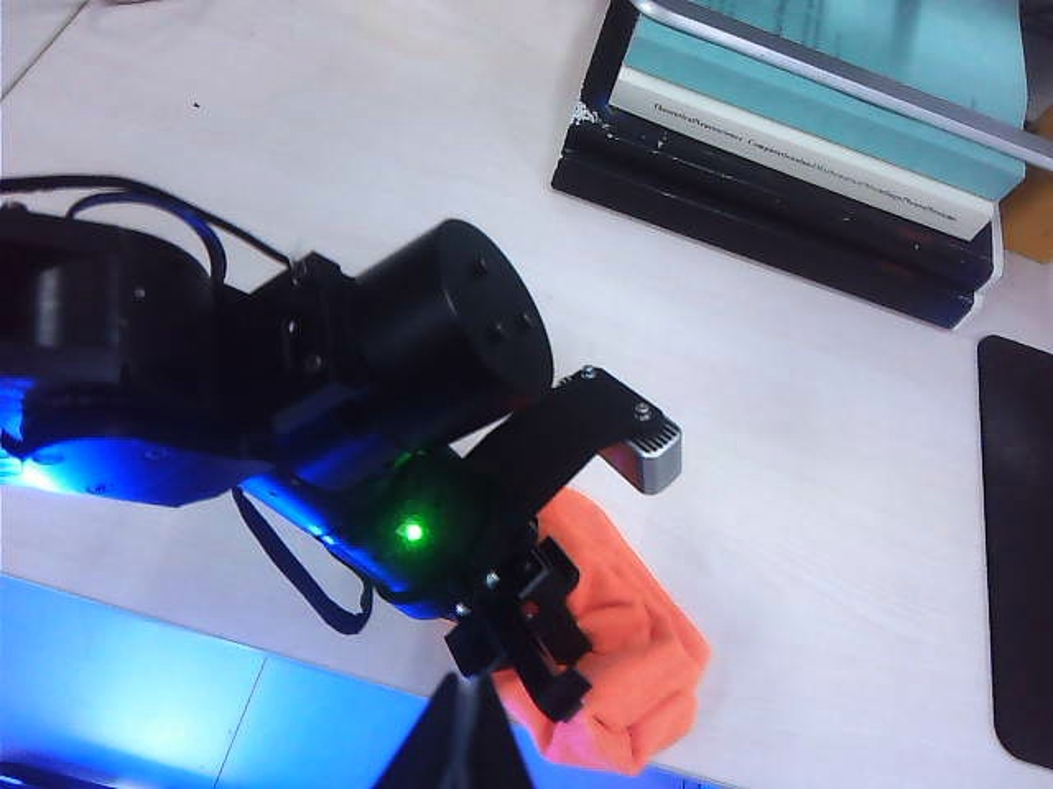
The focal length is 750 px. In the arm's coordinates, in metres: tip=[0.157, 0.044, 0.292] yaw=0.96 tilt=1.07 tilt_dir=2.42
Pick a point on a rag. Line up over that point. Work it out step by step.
Rag: pixel (617, 650)
Spot straight below the gripper: (400, 771)
Gap right in the picture ≈ 0.089 m
Gap up in the picture ≈ 0.048 m
Picture right, in the arm's axes = (cos(yaw), sin(yaw)) = (cos(0.96), sin(0.96)) = (0.574, 0.819)
Picture up, in the arm's axes = (-sin(yaw), cos(yaw)) = (-0.819, 0.574)
Move = gap right × picture right + gap up × picture up = 0.089 × (0.574, 0.819) + 0.048 × (-0.819, 0.574) = (0.012, 0.100) m
New position = tip + move = (0.157, 0.044) + (0.012, 0.100) = (0.169, 0.144) m
Distance to move = √(0.012² + 0.100²) = 0.101 m
Lined up before the move (within 0.02 m)? 0.101 ≥ 0.02, so no
